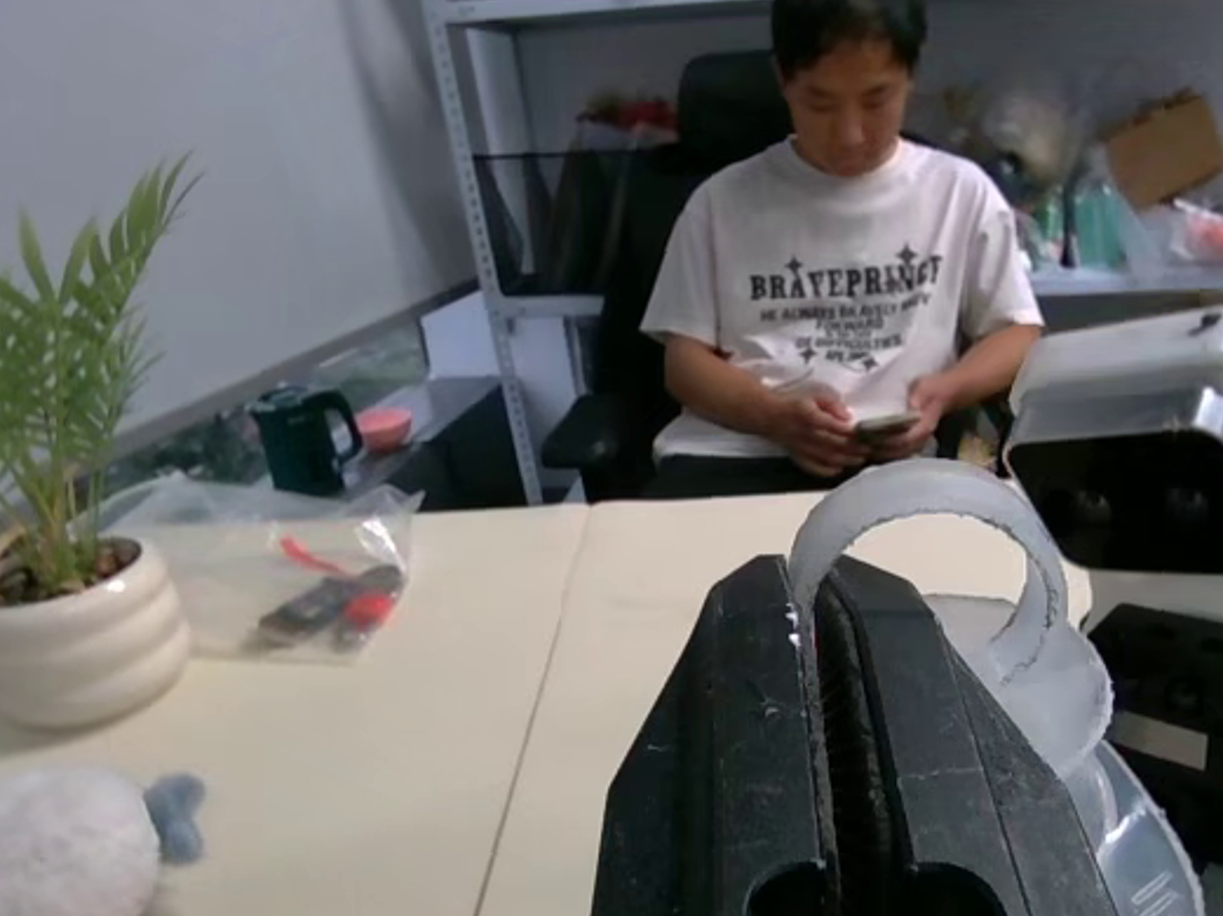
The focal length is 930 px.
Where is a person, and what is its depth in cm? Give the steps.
Pixel: (841, 259)
Endpoints: (732, 164), (1033, 296)
Size in pixels = sqrt((1033 - 732)^2 + (296 - 164)^2) = 329 px
True size: about 43.7 cm
Distance = focal length * true size / size in pixels = 930 * 43.7 / 329 = 123.5 cm
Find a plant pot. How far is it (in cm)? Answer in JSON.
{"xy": [66, 632], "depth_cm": 46.7}
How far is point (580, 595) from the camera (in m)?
0.593
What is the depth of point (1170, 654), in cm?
17.2
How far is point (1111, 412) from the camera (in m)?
0.159
